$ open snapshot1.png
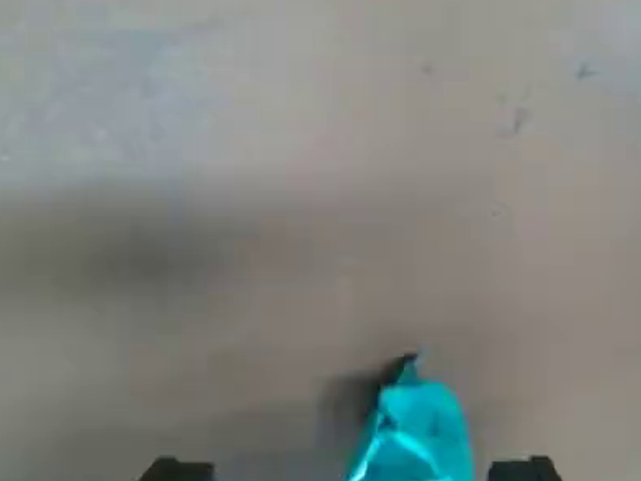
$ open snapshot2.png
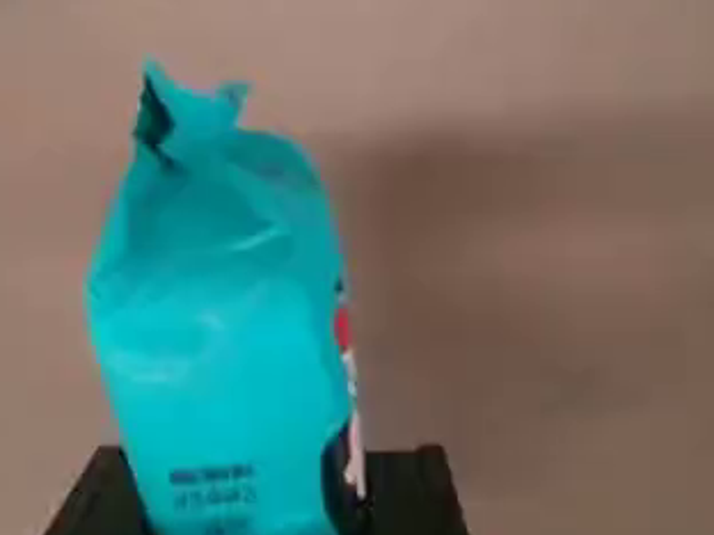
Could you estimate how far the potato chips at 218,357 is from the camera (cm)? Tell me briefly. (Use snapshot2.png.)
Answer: Somewhere near 10.4 centimetres.
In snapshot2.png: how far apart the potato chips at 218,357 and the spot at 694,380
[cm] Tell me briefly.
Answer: roughly 22.1 centimetres
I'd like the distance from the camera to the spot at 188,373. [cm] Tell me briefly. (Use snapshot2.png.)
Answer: About 10.5 centimetres from the camera.
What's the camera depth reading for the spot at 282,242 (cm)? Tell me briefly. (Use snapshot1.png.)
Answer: 20.1 centimetres, roughly.
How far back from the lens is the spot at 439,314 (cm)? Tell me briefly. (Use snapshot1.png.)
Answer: 21.7 centimetres or so.
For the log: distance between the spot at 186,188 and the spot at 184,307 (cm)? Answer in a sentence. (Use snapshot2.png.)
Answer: They're about 1.4 centimetres apart.
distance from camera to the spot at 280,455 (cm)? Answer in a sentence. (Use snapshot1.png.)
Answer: The camera is 20.8 centimetres from the spot at 280,455.
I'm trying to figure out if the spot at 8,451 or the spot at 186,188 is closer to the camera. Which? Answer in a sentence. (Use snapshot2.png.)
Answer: It's the spot at 186,188.
